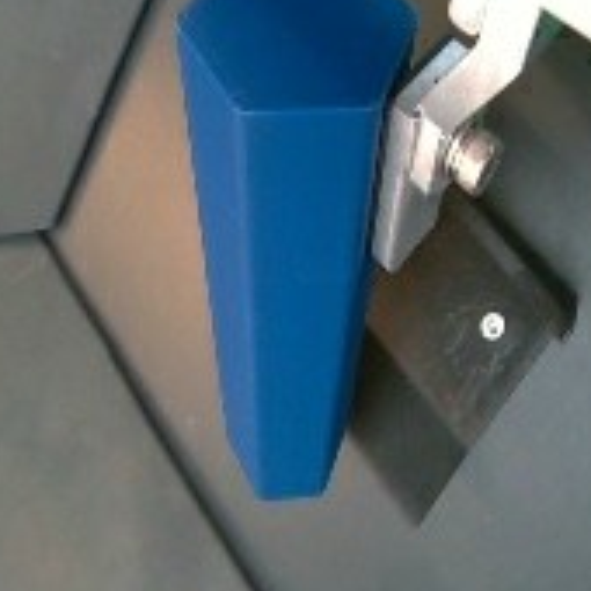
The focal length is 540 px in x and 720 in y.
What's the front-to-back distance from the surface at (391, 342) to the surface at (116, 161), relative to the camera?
95 mm
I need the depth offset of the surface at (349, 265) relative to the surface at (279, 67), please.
25 mm
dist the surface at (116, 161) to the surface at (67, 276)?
84 mm
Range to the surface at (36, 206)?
406 mm
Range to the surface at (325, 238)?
120 mm
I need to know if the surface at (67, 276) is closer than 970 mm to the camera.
Yes
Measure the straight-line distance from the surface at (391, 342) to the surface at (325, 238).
178 mm
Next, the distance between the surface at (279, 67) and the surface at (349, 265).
40 mm
